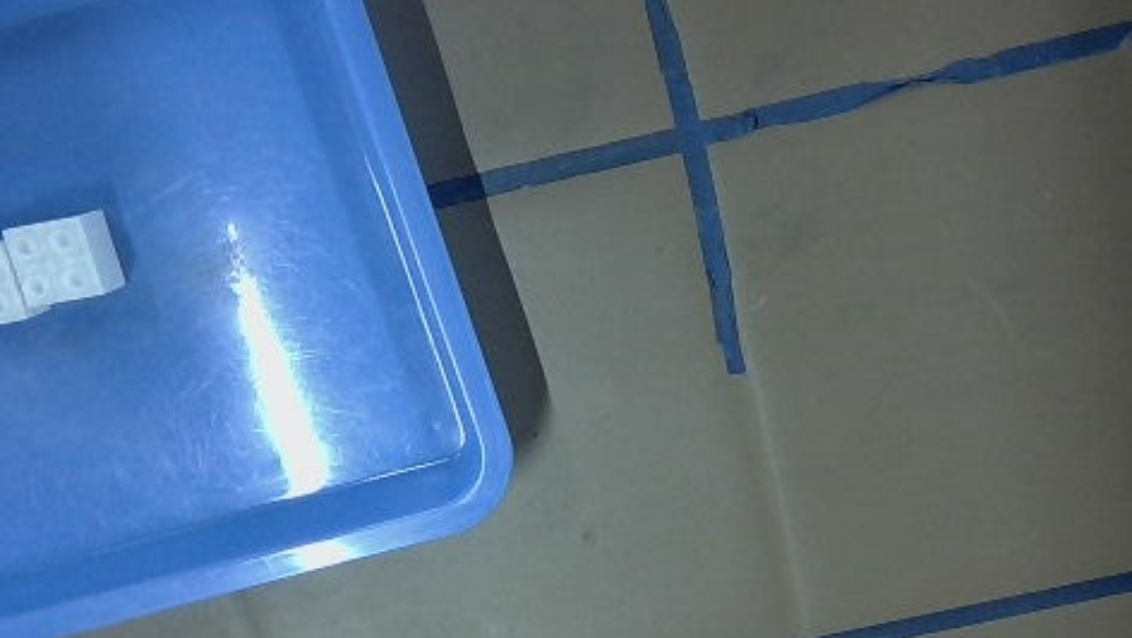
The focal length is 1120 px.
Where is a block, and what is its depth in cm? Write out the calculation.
Position in the image: (63, 257)
Endpoints: (56, 222), (73, 297)
Apparent size = sqrt((73 - 56)^2 + (297 - 222)^2) = 77 px
Real size ≈ 3.0 cm
Distance from the camera = focal length * real size / apparent size = 1120 * 3.0 / 77 = 43.6 cm
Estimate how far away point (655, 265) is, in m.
0.462
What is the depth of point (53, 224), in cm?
43.5
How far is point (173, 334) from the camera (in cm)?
46.8
